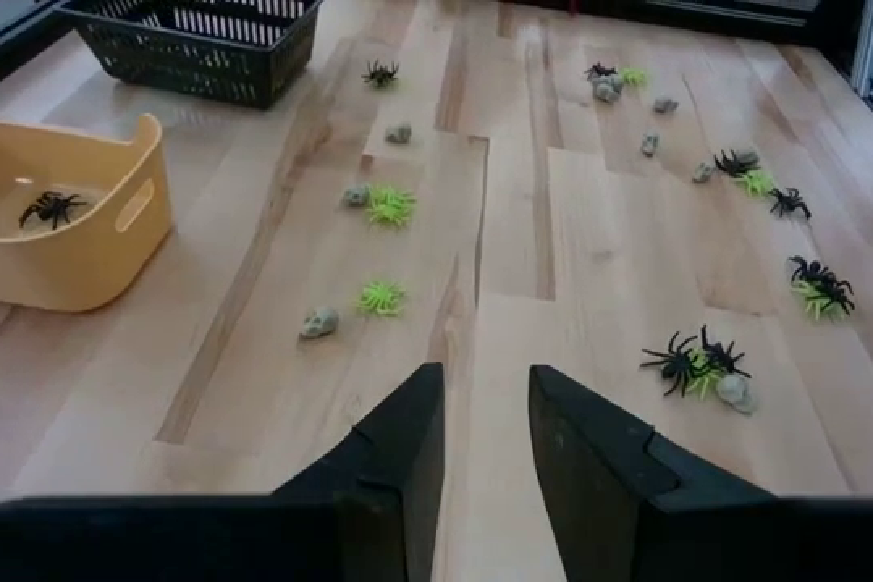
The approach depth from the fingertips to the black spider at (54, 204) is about 19 cm.
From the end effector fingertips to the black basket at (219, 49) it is 34 cm.
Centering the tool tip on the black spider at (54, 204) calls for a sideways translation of 23 cm to the left.
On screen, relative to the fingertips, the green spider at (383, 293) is higher.
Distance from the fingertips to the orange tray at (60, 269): 21 cm.
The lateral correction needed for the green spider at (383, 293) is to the left.
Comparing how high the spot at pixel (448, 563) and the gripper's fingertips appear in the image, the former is lower.
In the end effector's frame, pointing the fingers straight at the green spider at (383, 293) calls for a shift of 4 cm to the left and 4 cm down.
